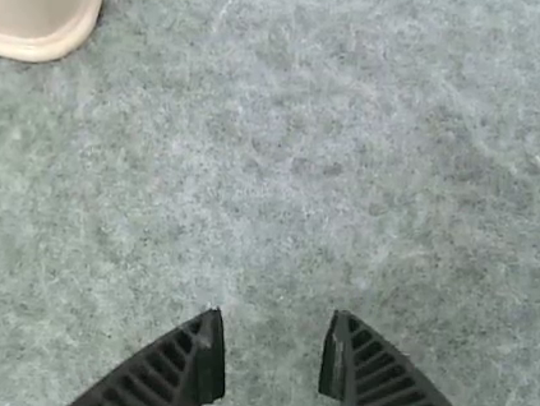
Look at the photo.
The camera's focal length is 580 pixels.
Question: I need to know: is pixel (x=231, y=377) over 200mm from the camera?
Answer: No.

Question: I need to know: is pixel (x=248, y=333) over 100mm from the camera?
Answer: Yes.

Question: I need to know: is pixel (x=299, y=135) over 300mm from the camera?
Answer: No.

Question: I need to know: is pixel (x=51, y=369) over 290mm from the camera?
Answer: No.

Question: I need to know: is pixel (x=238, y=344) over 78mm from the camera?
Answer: Yes.

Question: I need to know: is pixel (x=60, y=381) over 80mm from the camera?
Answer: Yes.

